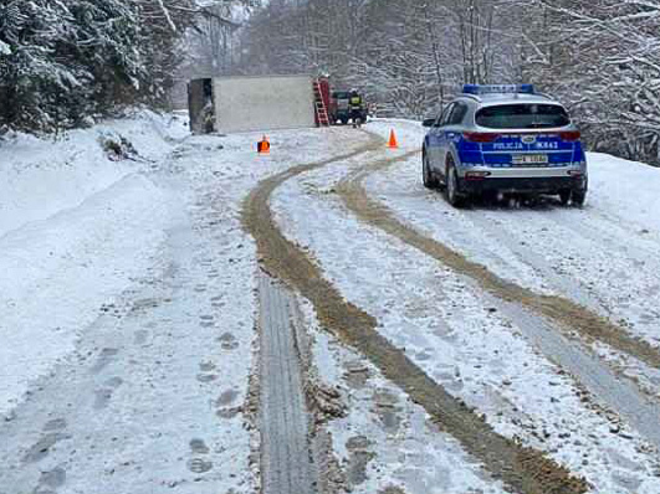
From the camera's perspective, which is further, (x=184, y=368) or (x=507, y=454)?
(x=184, y=368)

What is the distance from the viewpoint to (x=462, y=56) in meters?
50.1

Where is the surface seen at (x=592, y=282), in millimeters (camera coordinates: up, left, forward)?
(-336, -2502, 7120)

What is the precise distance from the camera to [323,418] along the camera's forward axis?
4.34 m

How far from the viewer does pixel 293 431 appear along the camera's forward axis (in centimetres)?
419

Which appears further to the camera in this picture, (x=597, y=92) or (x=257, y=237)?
(x=597, y=92)

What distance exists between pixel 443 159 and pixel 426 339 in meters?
7.55

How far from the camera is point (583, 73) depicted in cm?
2240

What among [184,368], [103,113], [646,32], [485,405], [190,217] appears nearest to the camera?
[485,405]

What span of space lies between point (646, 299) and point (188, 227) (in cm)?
648

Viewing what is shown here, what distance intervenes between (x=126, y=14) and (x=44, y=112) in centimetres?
530

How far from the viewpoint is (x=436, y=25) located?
5383 centimetres

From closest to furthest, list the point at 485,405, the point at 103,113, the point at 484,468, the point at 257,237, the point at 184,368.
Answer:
the point at 484,468, the point at 485,405, the point at 184,368, the point at 257,237, the point at 103,113

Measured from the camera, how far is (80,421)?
4.44 meters

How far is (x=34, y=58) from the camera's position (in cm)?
1393

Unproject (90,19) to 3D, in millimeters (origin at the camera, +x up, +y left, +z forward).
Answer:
(5857, 6154, 19093)

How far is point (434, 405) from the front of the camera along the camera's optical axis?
4.42 meters

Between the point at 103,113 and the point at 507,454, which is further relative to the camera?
the point at 103,113

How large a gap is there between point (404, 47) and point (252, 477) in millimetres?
57143

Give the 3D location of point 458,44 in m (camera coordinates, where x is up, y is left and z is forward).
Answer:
(14.72, -9.28, 53.52)

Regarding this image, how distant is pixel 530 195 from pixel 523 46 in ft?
79.5

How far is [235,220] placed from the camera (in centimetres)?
1125

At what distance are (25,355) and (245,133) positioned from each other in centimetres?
2950
